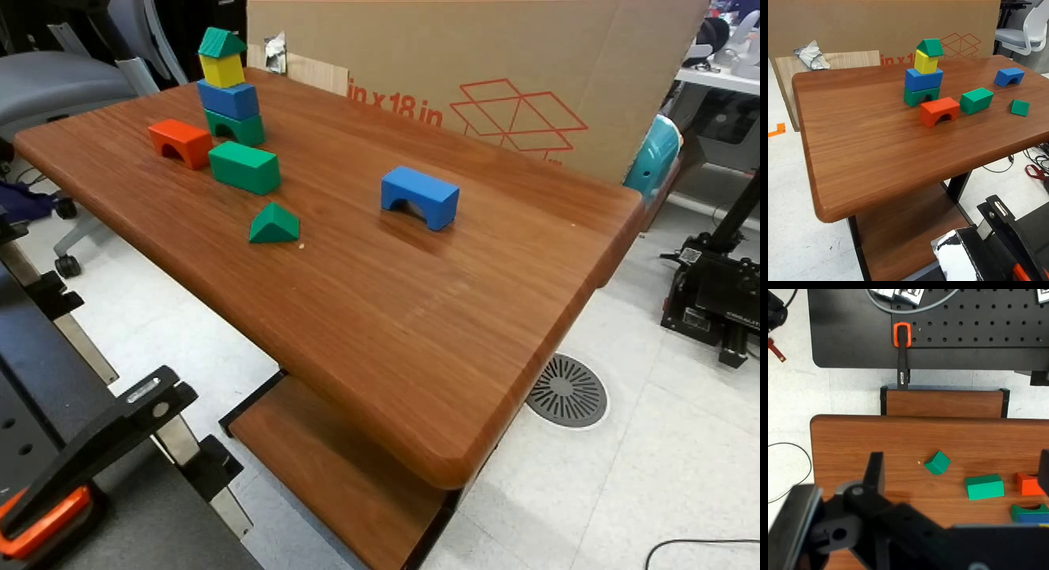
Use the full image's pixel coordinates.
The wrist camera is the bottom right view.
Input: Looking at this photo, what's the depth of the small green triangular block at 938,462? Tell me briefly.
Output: The small green triangular block at 938,462 sits about 19.1 inches away.
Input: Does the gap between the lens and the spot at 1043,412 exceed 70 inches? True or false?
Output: false
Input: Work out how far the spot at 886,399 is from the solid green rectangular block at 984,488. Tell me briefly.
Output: Roughly 31.3 inches.
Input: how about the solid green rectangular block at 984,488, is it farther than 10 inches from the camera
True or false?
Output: true
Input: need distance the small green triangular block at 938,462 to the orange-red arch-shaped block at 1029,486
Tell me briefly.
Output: It comes to 6.4 inches.
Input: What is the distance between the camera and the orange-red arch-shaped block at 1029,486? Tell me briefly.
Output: Somewhere near 19.0 inches.
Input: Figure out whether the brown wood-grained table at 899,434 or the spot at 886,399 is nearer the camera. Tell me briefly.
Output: It's the brown wood-grained table at 899,434.
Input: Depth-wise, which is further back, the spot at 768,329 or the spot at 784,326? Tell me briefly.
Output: The spot at 784,326 lies farther out.
